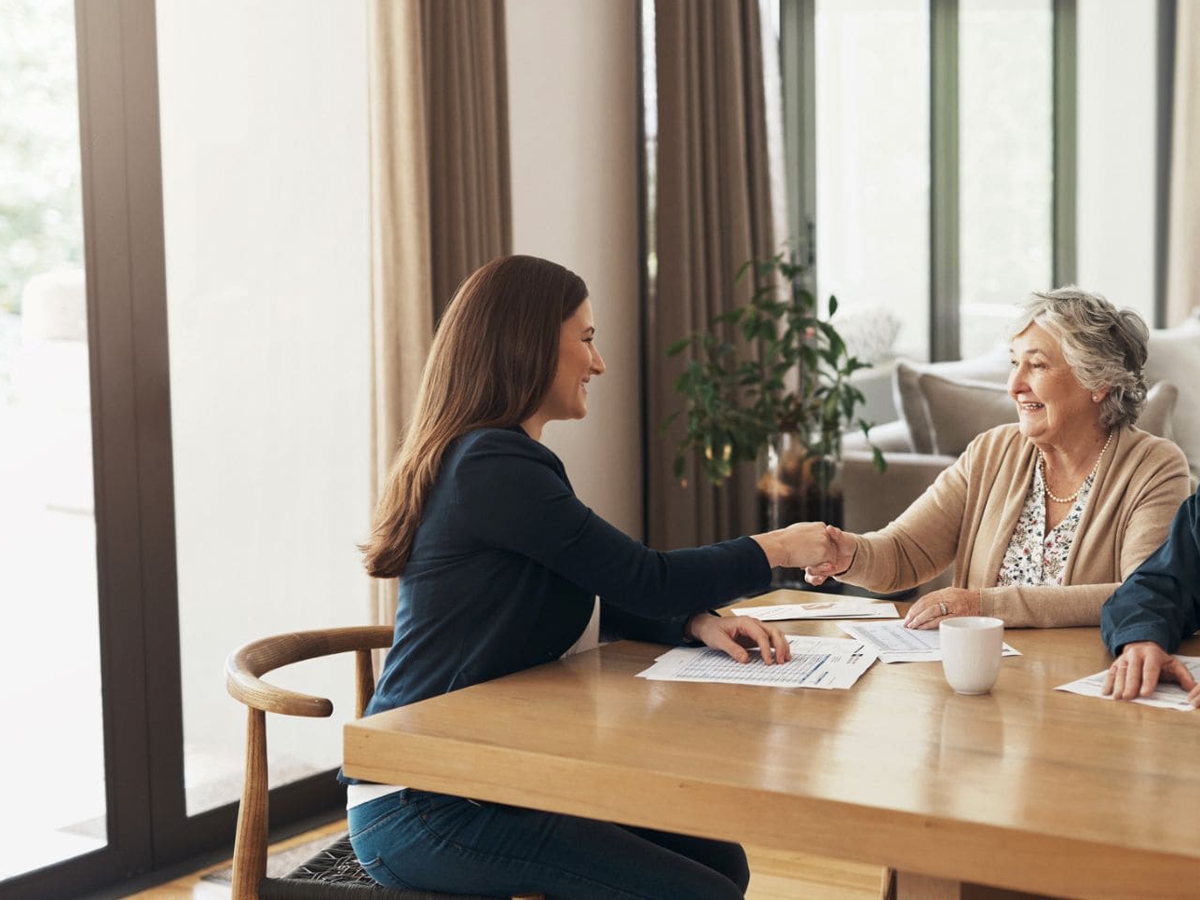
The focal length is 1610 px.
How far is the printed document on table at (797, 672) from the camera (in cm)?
196.3
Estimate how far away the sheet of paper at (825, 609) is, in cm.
228.5
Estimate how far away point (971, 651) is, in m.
1.787
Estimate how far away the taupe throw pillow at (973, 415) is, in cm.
446.1
